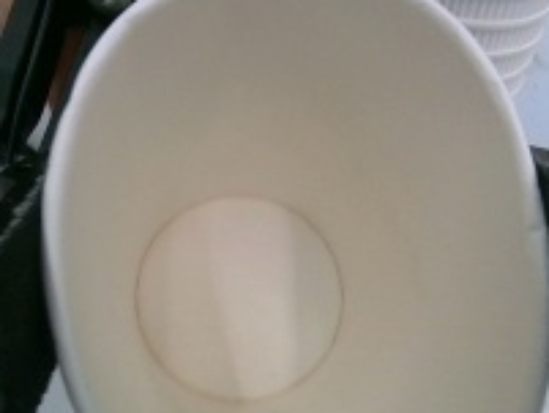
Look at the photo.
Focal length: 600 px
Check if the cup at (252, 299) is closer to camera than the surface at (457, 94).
no
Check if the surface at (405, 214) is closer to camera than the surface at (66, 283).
no
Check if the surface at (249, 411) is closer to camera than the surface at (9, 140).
yes
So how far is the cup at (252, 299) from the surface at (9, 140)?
71 millimeters
